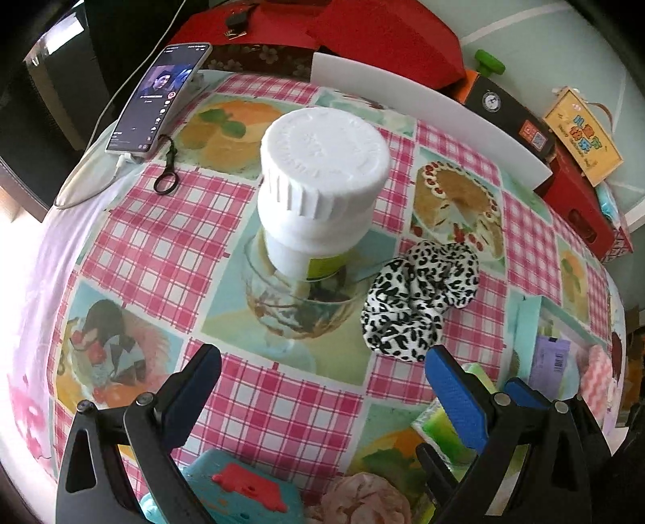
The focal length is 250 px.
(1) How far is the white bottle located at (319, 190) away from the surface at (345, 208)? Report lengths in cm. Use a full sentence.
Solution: In the real scene, the white bottle located at (319, 190) and the surface at (345, 208) are separated by 1.3 cm, point to point.
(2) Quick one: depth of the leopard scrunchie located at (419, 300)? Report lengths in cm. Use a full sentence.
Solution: The leopard scrunchie located at (419, 300) sits 15.2 cm from the camera.
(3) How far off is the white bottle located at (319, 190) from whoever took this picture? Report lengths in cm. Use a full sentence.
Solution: The camera is separated from the white bottle located at (319, 190) by 7.5 cm.
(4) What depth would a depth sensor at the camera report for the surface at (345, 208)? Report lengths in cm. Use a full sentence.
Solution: The z-distance from the camera to the surface at (345, 208) is 8.4 cm.
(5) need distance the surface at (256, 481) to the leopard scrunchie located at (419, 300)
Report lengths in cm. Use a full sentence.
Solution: The surface at (256, 481) and the leopard scrunchie located at (419, 300) are 15.1 cm apart.
